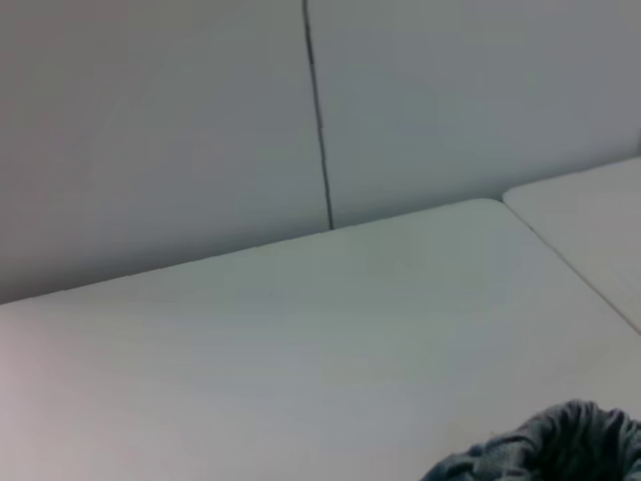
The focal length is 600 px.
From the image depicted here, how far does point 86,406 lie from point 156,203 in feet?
0.70

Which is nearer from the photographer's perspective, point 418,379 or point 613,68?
point 418,379

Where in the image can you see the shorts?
(561,446)

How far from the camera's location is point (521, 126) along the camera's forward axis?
2.214ft

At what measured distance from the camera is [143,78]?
54.9 centimetres

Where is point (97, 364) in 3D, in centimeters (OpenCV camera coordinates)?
(-20.1, 10.8, 53.8)

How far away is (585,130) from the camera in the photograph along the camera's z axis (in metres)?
0.70

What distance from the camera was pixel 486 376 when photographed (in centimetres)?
48.3

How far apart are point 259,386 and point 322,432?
7.1 cm

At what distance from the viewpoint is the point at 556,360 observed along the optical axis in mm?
489

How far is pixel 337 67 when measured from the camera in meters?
0.59

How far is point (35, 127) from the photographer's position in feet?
1.81

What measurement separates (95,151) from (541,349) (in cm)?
43.7

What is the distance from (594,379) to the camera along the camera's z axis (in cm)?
47.0

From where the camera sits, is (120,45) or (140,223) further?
(140,223)

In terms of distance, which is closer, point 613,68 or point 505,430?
point 505,430

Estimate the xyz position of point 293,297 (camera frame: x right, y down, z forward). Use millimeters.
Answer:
(-31, 54, 587)

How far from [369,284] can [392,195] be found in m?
0.14
